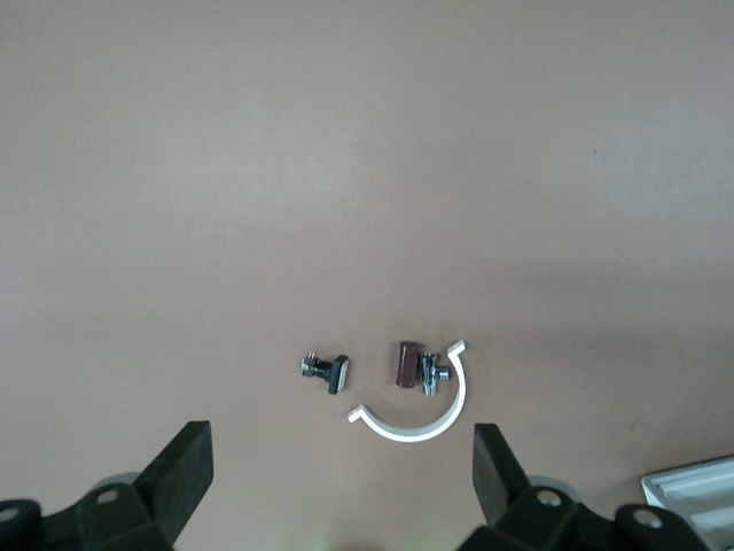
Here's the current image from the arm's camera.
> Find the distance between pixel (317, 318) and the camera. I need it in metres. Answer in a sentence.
Pixel (317, 318) has a depth from the camera of 0.645 m.
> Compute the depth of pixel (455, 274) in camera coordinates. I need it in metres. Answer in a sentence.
The depth of pixel (455, 274) is 0.615 m.
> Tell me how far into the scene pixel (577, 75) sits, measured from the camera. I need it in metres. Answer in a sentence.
From where the picture was taken, pixel (577, 75) is about 0.559 m away.
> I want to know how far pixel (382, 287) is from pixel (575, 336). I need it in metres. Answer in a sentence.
The direct distance between pixel (382, 287) and pixel (575, 336) works out to 0.275 m.
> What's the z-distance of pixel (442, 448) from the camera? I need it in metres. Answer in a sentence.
The camera sees pixel (442, 448) at a depth of 0.656 m.
